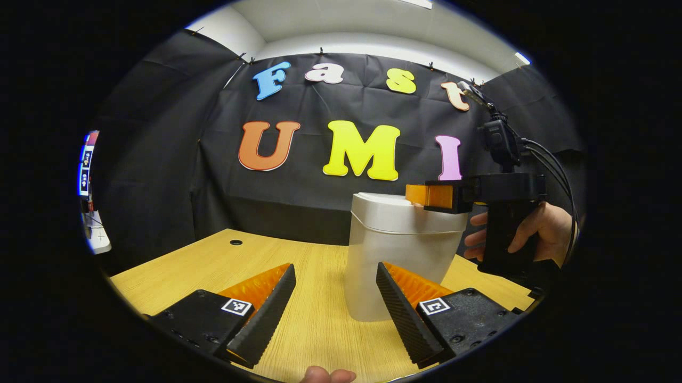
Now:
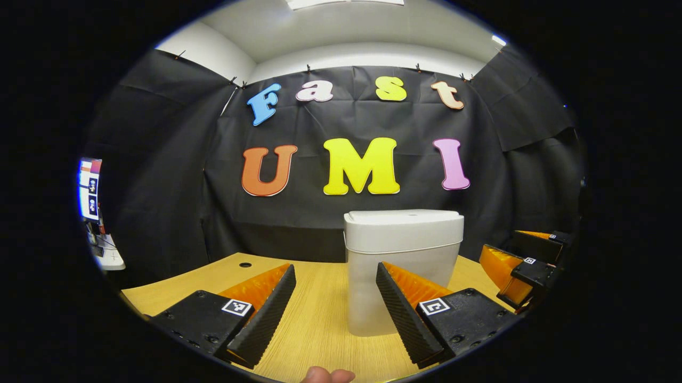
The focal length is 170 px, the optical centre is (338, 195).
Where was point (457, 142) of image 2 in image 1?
[457, 141]
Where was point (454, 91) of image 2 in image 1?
[462, 93]
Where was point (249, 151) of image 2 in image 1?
[249, 125]
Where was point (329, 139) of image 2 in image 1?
[334, 120]
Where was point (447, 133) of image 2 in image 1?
[450, 131]
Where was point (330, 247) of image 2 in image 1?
[325, 228]
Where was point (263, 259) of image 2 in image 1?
[254, 237]
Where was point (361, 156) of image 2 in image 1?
[364, 141]
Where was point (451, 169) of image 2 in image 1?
[448, 165]
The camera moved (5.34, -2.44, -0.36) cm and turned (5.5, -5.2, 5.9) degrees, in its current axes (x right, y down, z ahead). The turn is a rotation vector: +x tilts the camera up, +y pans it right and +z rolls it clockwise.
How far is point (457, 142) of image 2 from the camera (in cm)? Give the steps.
Same point in image 1: (457, 141)
Lens distortion: too large to triangulate
Depth by eye ≈ 66.8 cm
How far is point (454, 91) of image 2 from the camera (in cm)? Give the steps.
Same point in image 1: (462, 93)
Lens distortion: too large to triangulate
Depth by eye ≈ 67.8 cm
